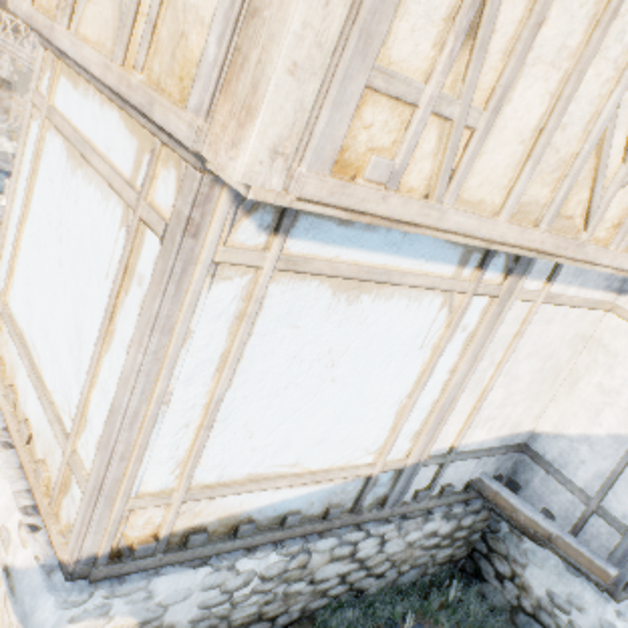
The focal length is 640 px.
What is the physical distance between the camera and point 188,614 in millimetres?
4800

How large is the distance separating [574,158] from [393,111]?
154 centimetres

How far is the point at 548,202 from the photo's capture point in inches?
157

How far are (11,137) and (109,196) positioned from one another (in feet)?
41.5

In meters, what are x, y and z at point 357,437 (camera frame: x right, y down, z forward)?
(0.34, 1.01, 5.26)

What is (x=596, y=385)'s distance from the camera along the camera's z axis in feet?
22.1

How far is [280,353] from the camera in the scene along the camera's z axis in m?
4.21

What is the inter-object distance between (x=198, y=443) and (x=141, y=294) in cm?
109

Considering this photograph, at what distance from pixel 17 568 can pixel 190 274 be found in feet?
8.14

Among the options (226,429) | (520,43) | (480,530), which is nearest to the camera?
(520,43)

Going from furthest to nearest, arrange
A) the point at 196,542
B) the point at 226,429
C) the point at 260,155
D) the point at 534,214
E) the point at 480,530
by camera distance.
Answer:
the point at 480,530 → the point at 196,542 → the point at 226,429 → the point at 534,214 → the point at 260,155

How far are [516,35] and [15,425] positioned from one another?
177 inches

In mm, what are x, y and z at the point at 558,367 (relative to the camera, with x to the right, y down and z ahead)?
(2493, 554, 6732)

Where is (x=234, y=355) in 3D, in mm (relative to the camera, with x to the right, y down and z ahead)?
(-494, 256, 3921)

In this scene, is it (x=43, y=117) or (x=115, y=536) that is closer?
(x=115, y=536)

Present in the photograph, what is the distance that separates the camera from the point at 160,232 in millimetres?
3475

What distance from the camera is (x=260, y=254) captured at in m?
3.64

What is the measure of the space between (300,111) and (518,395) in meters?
4.70

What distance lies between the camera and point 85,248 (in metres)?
4.32

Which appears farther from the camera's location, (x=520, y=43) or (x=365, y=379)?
(x=365, y=379)

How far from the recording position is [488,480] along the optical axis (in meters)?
6.71

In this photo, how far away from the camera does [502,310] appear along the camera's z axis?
5443 millimetres

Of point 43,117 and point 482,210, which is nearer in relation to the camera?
point 482,210
